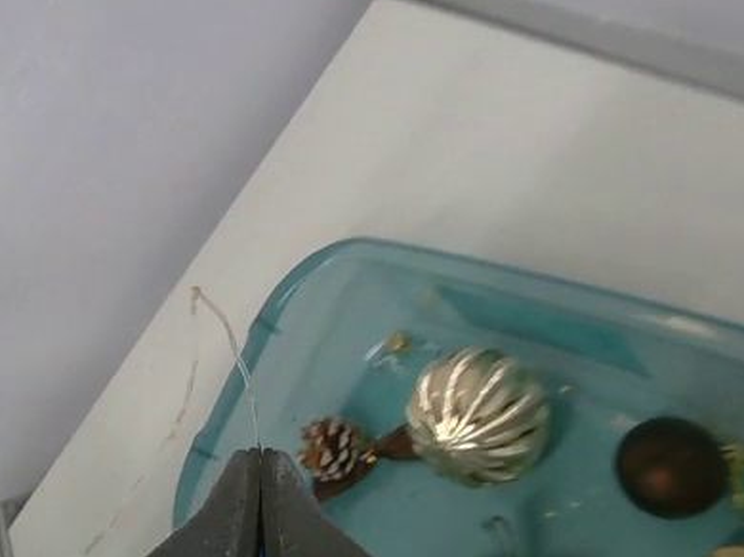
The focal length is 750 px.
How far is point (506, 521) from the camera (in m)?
0.419
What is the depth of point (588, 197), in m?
0.457
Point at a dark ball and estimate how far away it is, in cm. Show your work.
Pixel: (672, 472)
Edge pixels: (654, 418), (687, 515)
Size in pixels = √((687 - 654)² + (515 - 418)²) = 102 px
Physical size ≈ 4.5 cm
Distance from the camera = focal length · physical size / size in pixels = 750 · 4.5 / 102 = 33.1 cm
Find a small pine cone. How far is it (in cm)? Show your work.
Pixel: (338, 443)
Edge pixels: (309, 425), (352, 468)
Size in pixels = √((352 - 309)² + (468 - 425)²) = 61 px
Physical size ≈ 4.0 cm
Distance from the camera = focal length · physical size / size in pixels = 750 · 4.0 / 61 = 49.2 cm
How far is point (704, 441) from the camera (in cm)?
32.4
